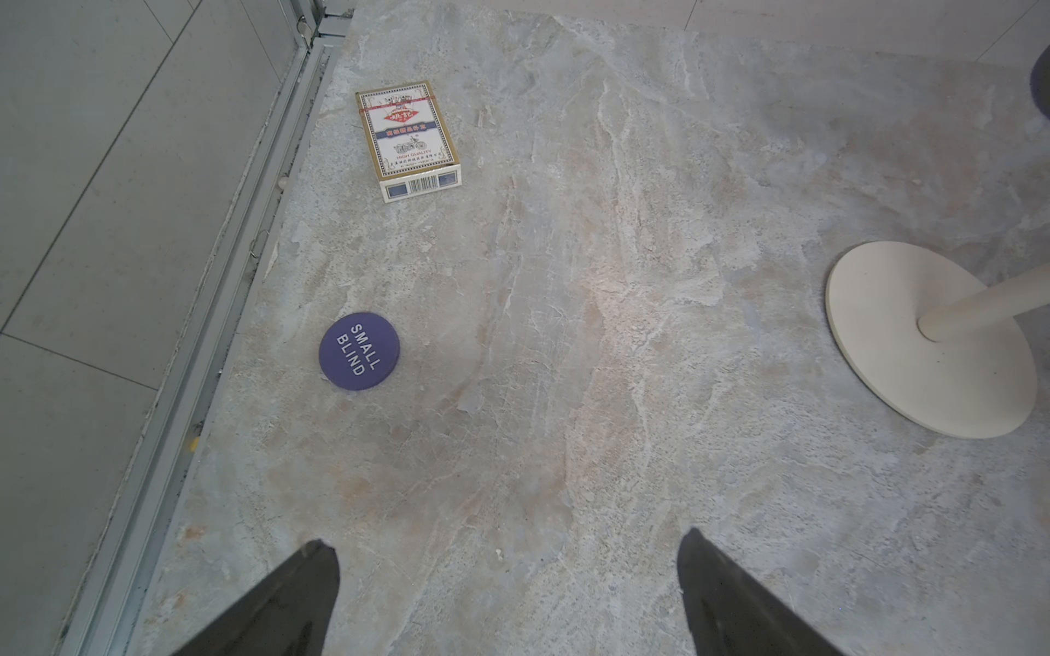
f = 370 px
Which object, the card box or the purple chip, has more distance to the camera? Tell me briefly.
Farther: the card box

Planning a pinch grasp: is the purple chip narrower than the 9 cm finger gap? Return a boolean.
True

